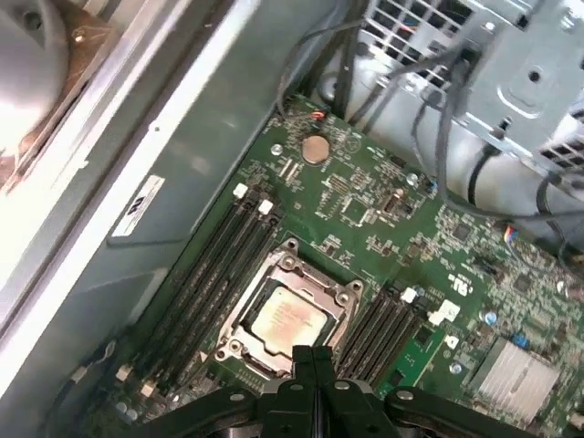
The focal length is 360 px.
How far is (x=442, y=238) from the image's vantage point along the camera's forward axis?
26.3 centimetres

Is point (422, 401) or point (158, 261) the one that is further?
point (158, 261)

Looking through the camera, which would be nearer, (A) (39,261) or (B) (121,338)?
(A) (39,261)

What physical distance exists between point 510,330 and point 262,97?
241 mm

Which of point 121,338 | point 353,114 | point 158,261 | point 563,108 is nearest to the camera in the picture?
point 563,108

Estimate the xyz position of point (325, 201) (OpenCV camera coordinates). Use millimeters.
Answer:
(26, -16, 263)

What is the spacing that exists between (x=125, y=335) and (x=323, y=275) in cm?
14.8

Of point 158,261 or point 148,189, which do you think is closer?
point 148,189

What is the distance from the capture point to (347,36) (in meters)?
0.269

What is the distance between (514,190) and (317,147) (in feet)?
0.518

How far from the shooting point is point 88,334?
19.5 centimetres

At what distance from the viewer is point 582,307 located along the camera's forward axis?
263 mm

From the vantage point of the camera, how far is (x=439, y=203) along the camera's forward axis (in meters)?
0.264

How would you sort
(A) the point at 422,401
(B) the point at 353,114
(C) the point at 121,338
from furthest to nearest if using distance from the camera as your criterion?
(B) the point at 353,114
(C) the point at 121,338
(A) the point at 422,401

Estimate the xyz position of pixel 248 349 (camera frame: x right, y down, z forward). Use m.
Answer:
(-0.029, 0.090, 0.256)

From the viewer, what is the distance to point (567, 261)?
0.259 metres

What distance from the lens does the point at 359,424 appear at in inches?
3.52

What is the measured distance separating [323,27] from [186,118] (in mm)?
181

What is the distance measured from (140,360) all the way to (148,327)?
0.023 m

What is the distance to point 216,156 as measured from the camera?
0.212 metres

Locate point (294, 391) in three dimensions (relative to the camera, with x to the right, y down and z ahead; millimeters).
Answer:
(1, 52, 111)

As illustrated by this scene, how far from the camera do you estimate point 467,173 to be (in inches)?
10.87

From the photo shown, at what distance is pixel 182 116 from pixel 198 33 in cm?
2.7
